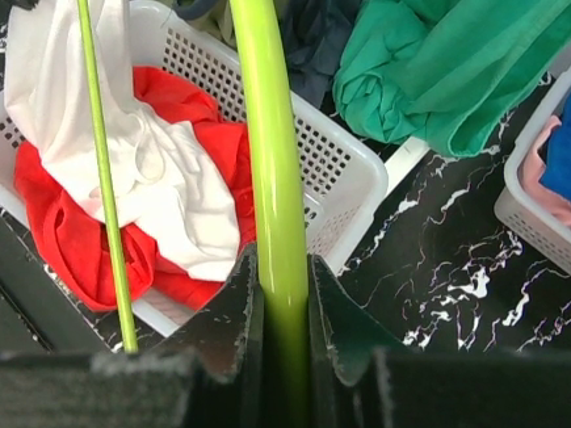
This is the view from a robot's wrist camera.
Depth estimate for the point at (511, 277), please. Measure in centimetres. 62 centimetres
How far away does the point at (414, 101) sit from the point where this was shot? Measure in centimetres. 59 centimetres
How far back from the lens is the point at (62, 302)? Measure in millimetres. 531 millimetres
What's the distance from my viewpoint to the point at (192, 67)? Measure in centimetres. 58 centimetres
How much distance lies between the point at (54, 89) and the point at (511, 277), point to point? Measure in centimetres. 53 centimetres
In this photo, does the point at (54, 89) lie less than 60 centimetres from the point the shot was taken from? yes
